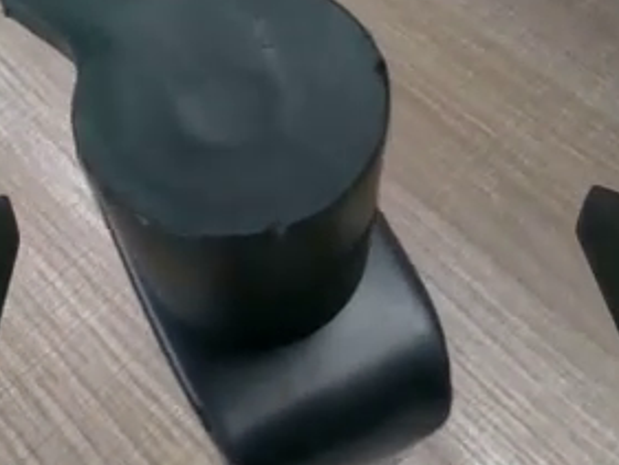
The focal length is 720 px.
the surface at (x=360, y=217) range from camera (inches) = 3
the surface at (x=551, y=373) z-depth (inches) = 8
estimated depth of the surface at (x=166, y=239) (inches) = 3
the surface at (x=454, y=14) observed depth (inches) = 10
the surface at (x=212, y=199) vs the surface at (x=481, y=300) closest = surface at (x=212, y=199)
measured distance the surface at (x=454, y=14) to the surface at (x=481, y=300) (inches) = 4
